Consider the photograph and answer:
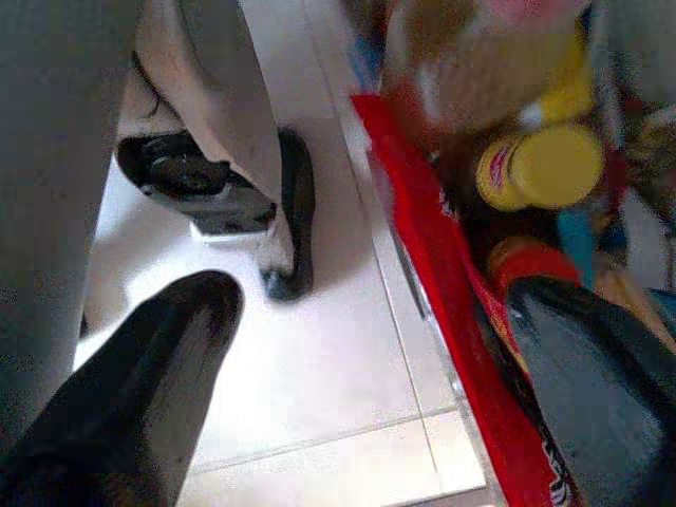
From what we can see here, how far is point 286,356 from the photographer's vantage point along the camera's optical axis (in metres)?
0.591

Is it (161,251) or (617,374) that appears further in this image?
(161,251)

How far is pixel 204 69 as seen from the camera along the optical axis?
0.442 ft

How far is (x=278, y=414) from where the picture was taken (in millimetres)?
607

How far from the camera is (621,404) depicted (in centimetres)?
6.5

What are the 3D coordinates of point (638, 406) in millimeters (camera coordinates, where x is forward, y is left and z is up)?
(62, -43, -23)

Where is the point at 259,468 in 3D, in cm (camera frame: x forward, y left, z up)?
(62.2, 11.4, -32.1)

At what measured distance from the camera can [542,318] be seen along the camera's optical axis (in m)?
0.085

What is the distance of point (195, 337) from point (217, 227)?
23.7 centimetres

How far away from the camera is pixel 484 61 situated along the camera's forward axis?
5.75 inches

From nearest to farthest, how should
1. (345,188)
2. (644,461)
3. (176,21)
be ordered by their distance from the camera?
1. (644,461)
2. (176,21)
3. (345,188)

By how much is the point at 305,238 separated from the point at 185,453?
1.518 feet

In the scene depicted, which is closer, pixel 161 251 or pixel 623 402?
pixel 623 402

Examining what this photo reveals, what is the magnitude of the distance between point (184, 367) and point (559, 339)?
0.067m

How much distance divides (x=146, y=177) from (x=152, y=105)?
9.0 cm

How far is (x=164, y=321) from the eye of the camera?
71 millimetres

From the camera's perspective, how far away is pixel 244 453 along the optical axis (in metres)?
0.620

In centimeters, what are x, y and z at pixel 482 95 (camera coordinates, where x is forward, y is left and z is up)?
(15.8, -5.3, 5.6)

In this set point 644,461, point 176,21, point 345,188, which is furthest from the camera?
point 345,188

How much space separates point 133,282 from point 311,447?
1.101 feet

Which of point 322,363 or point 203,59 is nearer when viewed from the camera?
point 203,59

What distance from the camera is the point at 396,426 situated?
596mm

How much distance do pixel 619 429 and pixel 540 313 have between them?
24mm
